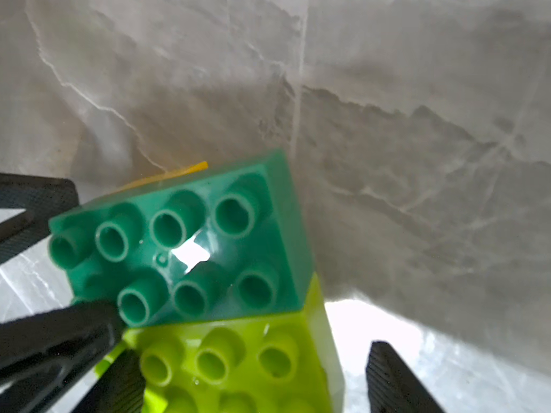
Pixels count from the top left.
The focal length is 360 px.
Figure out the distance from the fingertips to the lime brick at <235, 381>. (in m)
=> 0.009 metres
